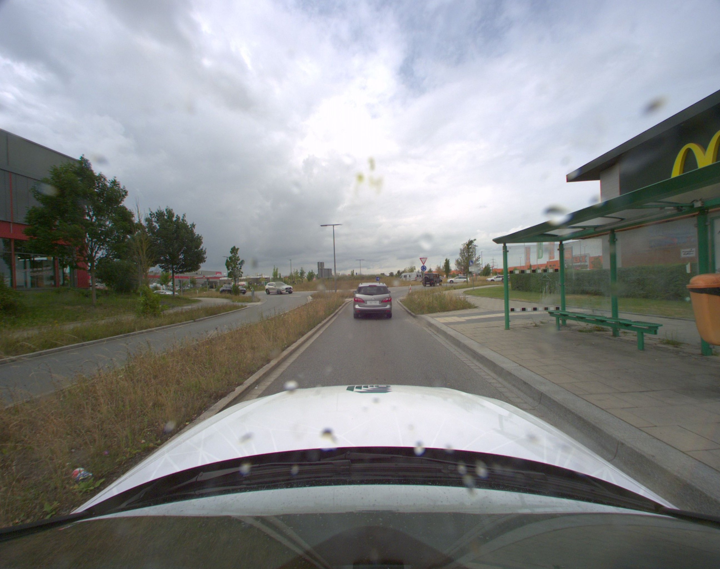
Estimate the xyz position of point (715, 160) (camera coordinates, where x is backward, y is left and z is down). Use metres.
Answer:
(-2.62, -3.41, -1.18)

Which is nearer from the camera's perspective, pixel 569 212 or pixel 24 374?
pixel 569 212

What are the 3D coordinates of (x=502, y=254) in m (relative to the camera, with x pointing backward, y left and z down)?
(-7.07, -3.62, -0.73)

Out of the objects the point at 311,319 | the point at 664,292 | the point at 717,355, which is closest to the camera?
the point at 717,355

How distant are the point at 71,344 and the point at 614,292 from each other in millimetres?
14728

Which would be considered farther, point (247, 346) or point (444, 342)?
point (444, 342)

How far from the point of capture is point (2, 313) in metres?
12.5

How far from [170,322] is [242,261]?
20.8 metres

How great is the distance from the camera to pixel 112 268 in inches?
726

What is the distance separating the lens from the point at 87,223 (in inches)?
631

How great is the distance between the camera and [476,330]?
724cm

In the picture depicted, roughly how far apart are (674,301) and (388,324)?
10439mm

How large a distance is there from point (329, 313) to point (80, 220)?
1626 centimetres

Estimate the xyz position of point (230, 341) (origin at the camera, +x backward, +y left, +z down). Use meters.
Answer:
(-6.32, 3.15, 1.34)

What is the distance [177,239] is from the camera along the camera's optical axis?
955 inches

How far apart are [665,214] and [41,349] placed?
1483 centimetres

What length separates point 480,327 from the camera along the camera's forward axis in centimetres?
765

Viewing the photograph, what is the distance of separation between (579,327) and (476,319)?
111 inches

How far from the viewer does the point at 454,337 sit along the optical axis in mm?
6806

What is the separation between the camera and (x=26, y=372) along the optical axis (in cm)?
562

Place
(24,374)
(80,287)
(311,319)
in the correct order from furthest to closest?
(80,287) > (311,319) > (24,374)

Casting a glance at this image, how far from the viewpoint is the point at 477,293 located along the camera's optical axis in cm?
2120

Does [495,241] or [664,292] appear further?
[664,292]
